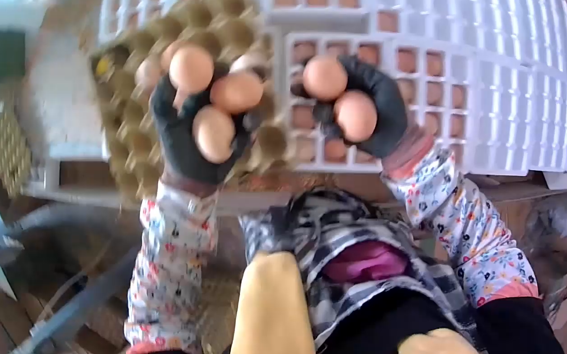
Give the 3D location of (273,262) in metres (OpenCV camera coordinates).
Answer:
(-0.009, 0.084, 0.262)

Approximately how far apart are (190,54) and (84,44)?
579mm

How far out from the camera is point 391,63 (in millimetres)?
432

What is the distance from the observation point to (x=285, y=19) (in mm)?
431

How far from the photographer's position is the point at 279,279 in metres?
0.24

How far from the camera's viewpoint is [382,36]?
0.42 metres

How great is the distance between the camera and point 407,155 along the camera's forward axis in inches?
10.43

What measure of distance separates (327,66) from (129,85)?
298 mm

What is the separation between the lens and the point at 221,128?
0.25 metres

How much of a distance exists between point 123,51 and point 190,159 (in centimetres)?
24.4

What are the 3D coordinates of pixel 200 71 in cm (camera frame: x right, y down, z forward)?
(-7.2, -9.0, 21.9)

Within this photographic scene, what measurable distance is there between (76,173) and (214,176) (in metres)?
0.84

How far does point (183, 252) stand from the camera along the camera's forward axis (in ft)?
0.92

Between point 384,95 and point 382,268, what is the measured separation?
17.2 cm

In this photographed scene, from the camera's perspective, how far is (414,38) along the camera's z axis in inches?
16.46

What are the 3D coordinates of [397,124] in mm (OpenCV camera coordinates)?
(111, -50, 251)

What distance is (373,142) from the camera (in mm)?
275

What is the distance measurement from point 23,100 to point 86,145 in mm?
348
